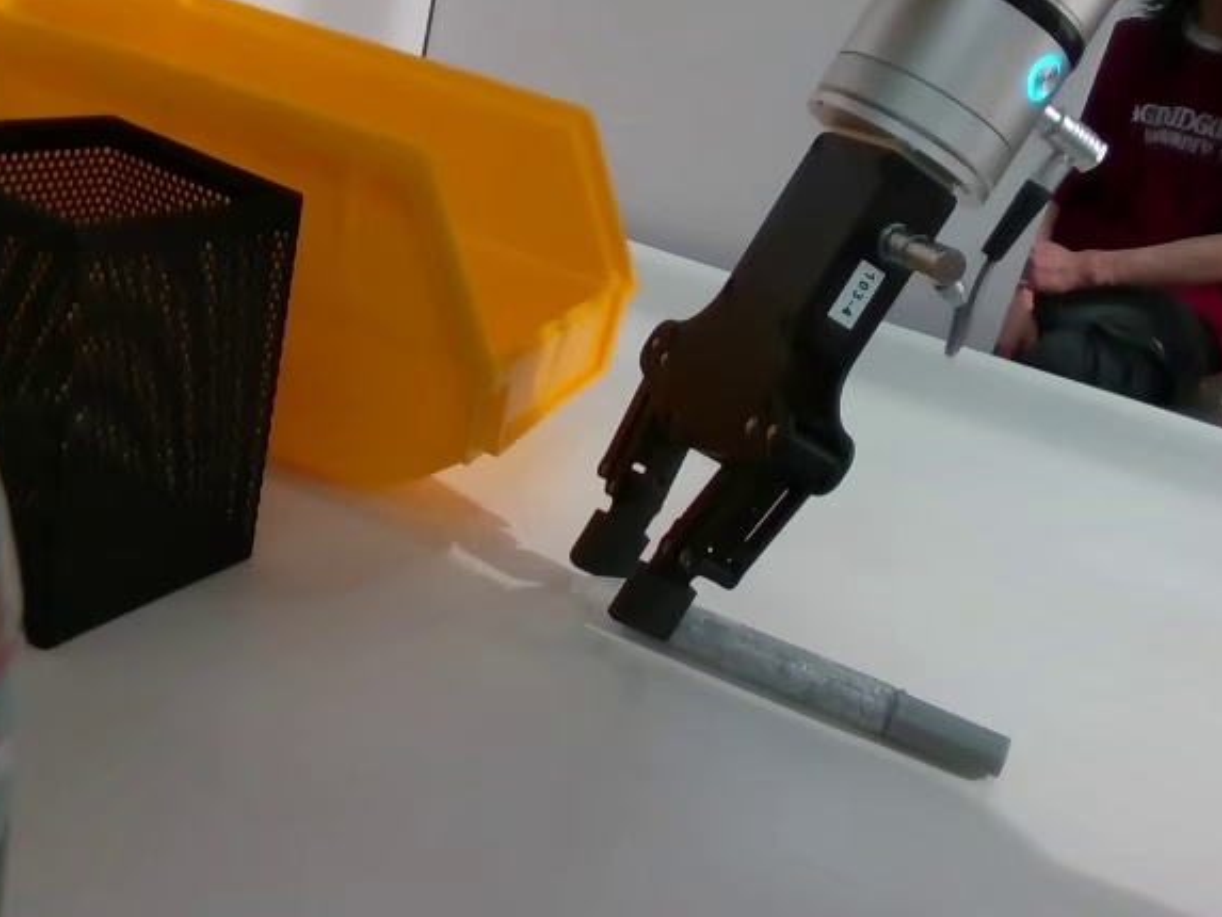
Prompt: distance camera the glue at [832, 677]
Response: ~37 cm

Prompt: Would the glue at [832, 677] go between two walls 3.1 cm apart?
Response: Yes

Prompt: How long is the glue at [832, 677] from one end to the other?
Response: ~10 cm

